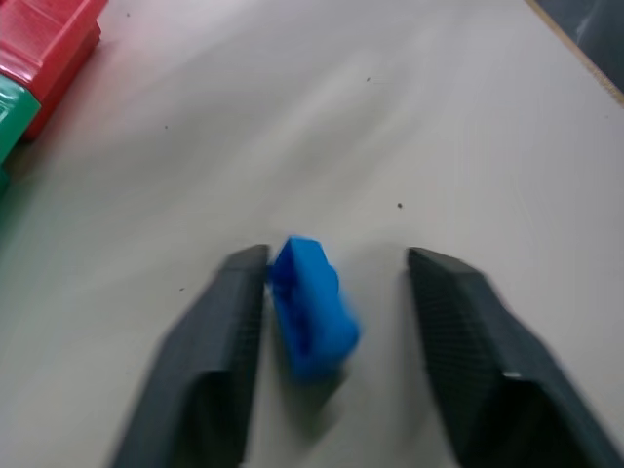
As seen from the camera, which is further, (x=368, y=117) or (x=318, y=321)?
(x=368, y=117)

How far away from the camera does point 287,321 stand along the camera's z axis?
0.098 metres

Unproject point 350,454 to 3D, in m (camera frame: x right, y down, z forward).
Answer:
(0.009, 0.050, 0.086)

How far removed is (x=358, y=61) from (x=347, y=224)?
3.68 inches

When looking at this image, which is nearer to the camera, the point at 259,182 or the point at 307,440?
the point at 307,440

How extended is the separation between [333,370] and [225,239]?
2.16 inches

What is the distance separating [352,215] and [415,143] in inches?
1.59

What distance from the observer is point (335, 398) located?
0.092 metres

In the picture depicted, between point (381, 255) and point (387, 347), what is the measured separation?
0.091 ft

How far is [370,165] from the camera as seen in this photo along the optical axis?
137mm

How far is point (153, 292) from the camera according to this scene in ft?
0.379

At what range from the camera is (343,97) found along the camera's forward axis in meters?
0.161

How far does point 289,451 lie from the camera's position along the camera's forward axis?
8.8cm

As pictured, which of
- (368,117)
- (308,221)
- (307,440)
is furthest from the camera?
(368,117)

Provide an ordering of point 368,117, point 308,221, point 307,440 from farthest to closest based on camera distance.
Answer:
point 368,117
point 308,221
point 307,440

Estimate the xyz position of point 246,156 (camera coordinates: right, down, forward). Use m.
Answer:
(-0.025, -0.031, 0.147)

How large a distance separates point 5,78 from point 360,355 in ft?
0.511

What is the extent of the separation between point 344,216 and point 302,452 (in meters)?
0.068

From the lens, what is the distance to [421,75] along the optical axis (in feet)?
0.533

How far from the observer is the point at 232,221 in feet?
0.421

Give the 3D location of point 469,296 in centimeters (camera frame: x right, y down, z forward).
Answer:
(3.3, 1.3, 7.8)

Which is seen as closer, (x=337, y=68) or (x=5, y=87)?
(x=5, y=87)

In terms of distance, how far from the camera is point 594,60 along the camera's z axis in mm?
162
